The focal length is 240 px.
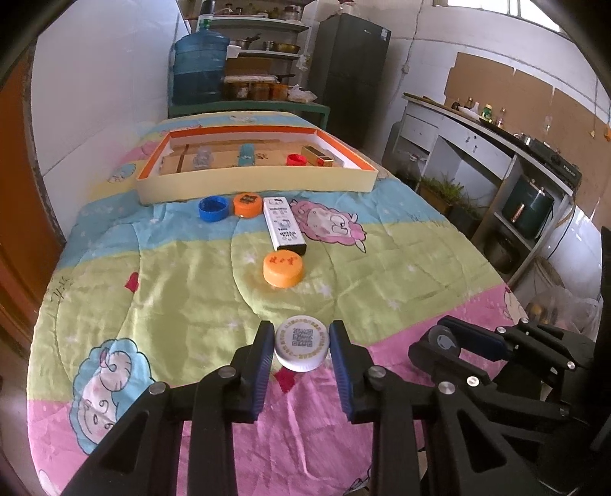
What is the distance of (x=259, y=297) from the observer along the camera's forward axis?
157mm

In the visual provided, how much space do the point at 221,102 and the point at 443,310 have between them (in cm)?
114.2

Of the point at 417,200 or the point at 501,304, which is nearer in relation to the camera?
the point at 501,304

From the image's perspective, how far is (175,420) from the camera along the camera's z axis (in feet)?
0.192

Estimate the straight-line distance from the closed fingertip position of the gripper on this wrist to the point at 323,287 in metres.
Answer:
0.048

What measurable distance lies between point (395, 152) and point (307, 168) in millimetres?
1525

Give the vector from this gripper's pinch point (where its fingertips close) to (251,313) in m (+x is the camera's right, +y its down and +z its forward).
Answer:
(-0.033, -0.004, 0.017)

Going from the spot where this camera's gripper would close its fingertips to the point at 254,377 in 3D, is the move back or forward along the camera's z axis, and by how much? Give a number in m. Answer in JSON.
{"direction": "back", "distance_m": 0.055}

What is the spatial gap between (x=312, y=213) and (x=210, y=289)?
0.134m

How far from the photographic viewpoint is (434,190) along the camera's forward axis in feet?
3.997

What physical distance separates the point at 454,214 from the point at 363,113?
4.984 feet

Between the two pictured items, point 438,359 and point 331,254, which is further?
point 331,254

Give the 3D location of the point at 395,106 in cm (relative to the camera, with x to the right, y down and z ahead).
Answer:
(92.1, -159.5, 180.6)

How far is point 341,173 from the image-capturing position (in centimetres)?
27.1

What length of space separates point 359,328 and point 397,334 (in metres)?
0.029

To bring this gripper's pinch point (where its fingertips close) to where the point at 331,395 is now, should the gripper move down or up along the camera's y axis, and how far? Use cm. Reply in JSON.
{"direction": "down", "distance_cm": 3.7}

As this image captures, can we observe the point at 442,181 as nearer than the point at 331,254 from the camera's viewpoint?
No

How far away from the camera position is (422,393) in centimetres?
6.6

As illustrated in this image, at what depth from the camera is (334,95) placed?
1719 mm

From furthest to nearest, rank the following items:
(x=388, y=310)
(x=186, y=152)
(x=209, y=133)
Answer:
(x=209, y=133) > (x=186, y=152) > (x=388, y=310)

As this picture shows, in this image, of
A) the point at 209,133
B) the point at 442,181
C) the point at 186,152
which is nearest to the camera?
the point at 186,152

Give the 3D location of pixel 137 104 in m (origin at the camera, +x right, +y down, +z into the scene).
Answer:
(-0.412, -0.404, 0.368)

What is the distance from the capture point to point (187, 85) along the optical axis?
29.20 inches

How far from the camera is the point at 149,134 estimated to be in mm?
444

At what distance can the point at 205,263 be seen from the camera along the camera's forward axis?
0.560ft

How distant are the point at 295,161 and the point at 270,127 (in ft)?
0.526

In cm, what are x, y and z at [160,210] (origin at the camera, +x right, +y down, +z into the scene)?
(-14.6, -5.7, 20.4)
